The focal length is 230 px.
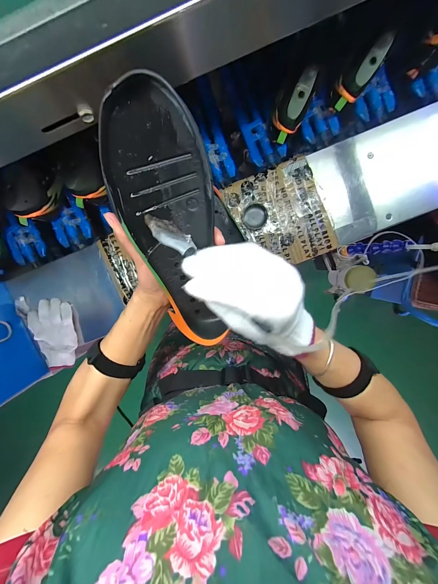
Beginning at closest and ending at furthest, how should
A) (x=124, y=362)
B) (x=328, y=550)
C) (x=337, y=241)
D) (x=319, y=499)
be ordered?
(x=328, y=550) → (x=319, y=499) → (x=124, y=362) → (x=337, y=241)

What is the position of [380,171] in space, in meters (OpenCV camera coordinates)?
(0.819, -0.608, 1.180)

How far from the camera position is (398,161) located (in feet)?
3.778

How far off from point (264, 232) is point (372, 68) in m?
0.371

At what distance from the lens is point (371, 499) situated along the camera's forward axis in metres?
0.174

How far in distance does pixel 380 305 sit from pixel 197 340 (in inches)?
56.50

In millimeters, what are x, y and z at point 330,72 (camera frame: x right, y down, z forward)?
(273, -540, 574)

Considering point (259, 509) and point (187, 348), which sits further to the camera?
point (187, 348)

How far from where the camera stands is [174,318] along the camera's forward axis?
29.2 cm

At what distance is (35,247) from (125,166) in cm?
60.8

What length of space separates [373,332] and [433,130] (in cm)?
106.9

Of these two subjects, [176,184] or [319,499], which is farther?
[176,184]

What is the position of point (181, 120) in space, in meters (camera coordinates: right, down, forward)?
(-0.030, -0.140, 0.190)

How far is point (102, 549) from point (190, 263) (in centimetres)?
21.0

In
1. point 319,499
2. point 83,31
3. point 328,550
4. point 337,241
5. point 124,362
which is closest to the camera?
point 328,550

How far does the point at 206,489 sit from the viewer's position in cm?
16.8

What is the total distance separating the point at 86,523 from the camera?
0.164m

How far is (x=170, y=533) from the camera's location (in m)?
0.148

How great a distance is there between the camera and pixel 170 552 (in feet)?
0.464

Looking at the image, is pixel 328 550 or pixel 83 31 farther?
pixel 83 31

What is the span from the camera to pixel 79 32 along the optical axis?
0.656 feet

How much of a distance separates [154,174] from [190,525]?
27.7 cm

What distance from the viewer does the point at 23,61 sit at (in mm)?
206
